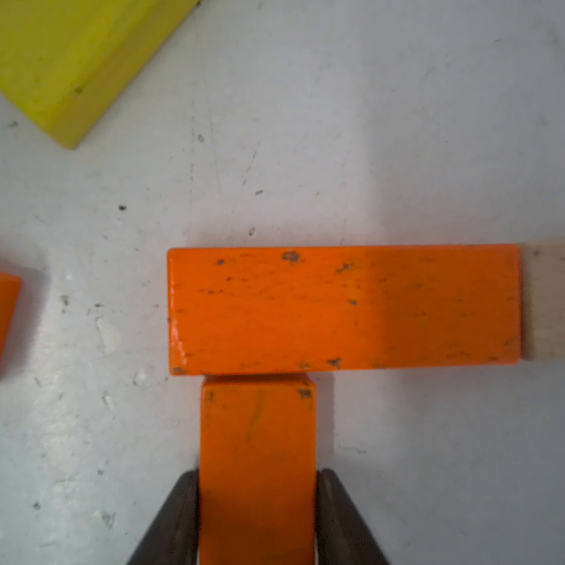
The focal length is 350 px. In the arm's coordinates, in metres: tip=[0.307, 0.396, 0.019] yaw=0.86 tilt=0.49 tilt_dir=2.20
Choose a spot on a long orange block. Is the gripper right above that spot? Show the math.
Long orange block: pixel (344, 311)
Where the gripper would land: (259, 489)
Error right in the picture ≈ 0.019 m
Error up in the picture ≈ 0.047 m
Picture right, in the arm's axes = (cos(yaw), sin(yaw)) = (cos(0.86), sin(0.86)) = (0.652, 0.758)
Picture up, in the arm's axes = (-sin(yaw), cos(yaw)) = (-0.758, 0.652)
Move = error right × picture right + error up × picture up = 0.019 × (0.652, 0.758) + 0.047 × (-0.758, 0.652) = (-0.023, 0.045) m
Target = tip + move = (0.307, 0.396) + (-0.023, 0.045) = (0.284, 0.441) m
Length of the move = √((-0.023)² + 0.045²) = 0.051 m
Lined up (within 0.02 m)? 0.051 ≥ 0.02, so no
